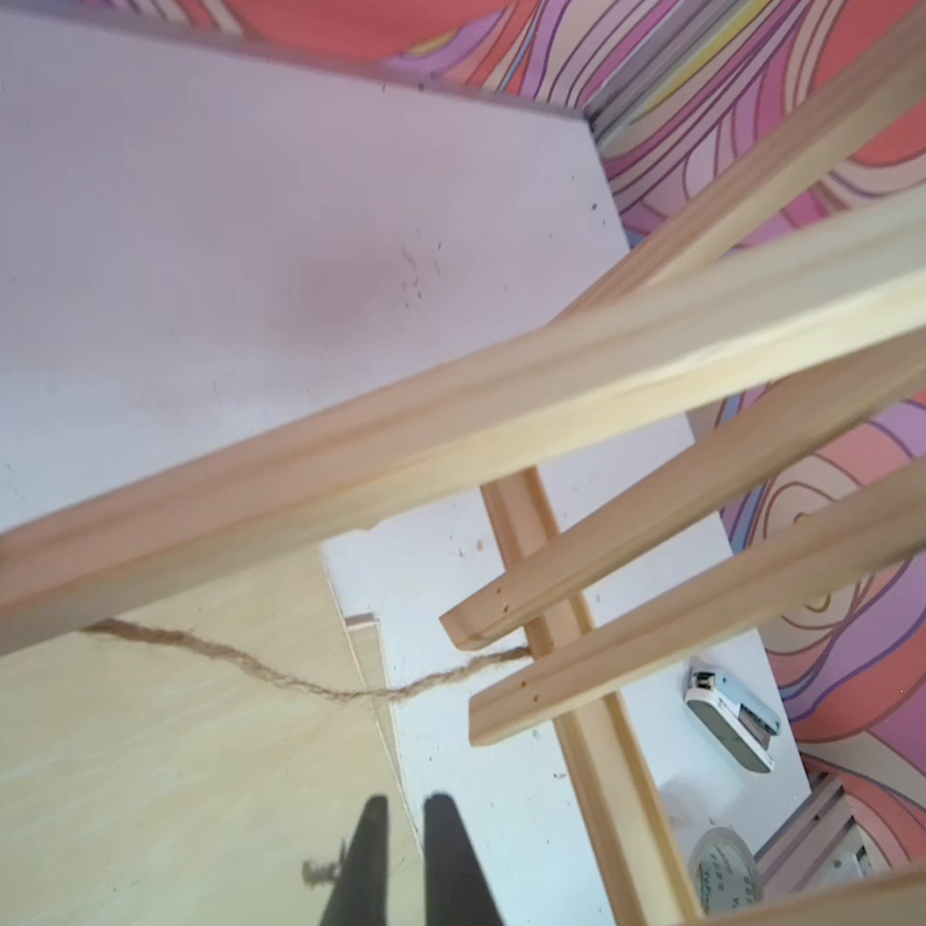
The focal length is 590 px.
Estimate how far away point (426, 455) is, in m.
0.08
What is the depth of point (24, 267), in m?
0.33
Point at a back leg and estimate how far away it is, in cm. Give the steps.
Position in the image: (383, 434)
Edges: (518, 338), (559, 454)
Apparent span = sqrt((559 - 518)^2 + (454 - 338)^2) = 123 px
Actual span ≈ 1.6 cm
Depth = focal length * actual span / apparent span = 590 * 1.6 / 123 = 7.7 cm
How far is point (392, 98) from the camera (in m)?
0.51
